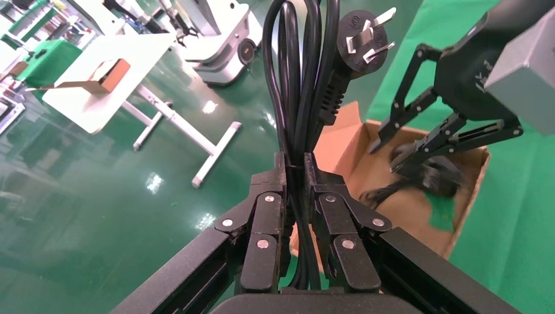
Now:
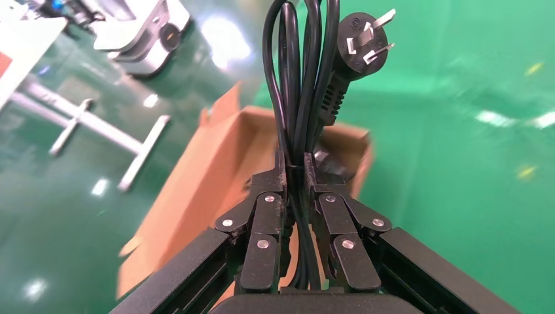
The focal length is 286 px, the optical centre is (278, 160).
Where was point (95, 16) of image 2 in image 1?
[190, 31]
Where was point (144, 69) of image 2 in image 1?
[221, 78]
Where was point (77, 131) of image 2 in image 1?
[155, 130]
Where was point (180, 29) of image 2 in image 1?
[256, 44]
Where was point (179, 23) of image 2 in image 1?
[255, 39]
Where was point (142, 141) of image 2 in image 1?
[215, 143]
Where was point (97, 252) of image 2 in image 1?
[166, 238]
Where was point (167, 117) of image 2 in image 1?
[239, 123]
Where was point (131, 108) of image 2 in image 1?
[206, 113]
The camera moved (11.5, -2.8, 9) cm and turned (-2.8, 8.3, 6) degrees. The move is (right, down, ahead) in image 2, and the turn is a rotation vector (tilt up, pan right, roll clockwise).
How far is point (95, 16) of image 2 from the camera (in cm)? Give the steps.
Same point in image 1: (190, 31)
Lens distortion: small
Without the rotation = (190, 31) rotated by (2.8, -8.3, -6) degrees = (124, 18)
Shift in x = 124 - 95 = 29 px
Pixels from centre = 124 - 278 = -154 px
Depth = (focal length · move right - pixels from centre · move ahead) / shift = (286 · 11.5 - (-154) · 9) / 29 = (3289 - (-1386)) / 29 = 4675 / 29 = 161.2 cm
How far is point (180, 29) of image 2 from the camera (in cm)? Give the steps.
Same point in image 1: (256, 44)
Lens distortion: small
Without the rotation = (256, 44) rotated by (2.8, -8.3, -6) degrees = (199, 29)
Shift in x = 199 - 180 = 19 px
Pixels from centre = 199 - 278 = -79 px
Depth = (focal length · move right - pixels from centre · move ahead) / shift = (286 · 11.5 - (-79) · 9) / 19 = (3289 - (-711)) / 19 = 4000 / 19 = 210.5 cm
